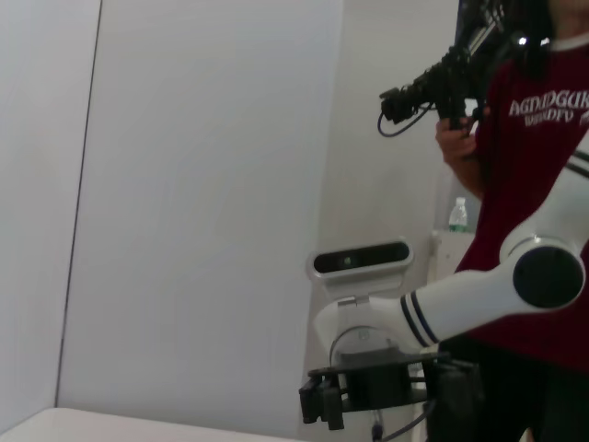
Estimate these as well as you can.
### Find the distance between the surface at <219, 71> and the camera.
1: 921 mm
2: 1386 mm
1

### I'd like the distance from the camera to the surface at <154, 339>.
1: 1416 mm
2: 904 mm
2

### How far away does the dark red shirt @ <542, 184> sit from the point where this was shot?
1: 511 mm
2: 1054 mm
2

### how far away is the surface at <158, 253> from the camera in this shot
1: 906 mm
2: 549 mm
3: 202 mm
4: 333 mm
1

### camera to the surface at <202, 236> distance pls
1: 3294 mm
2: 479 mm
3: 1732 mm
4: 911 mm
4

